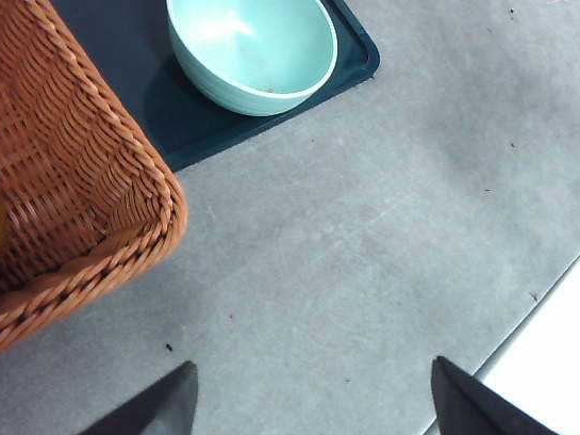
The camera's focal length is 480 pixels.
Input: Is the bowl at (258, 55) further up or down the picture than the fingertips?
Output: up
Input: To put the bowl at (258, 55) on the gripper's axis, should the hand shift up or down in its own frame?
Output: up
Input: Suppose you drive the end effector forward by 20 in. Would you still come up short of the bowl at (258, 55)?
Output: no
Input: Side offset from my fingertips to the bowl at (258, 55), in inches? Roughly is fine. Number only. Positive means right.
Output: -2
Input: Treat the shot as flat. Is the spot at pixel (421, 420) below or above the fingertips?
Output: below
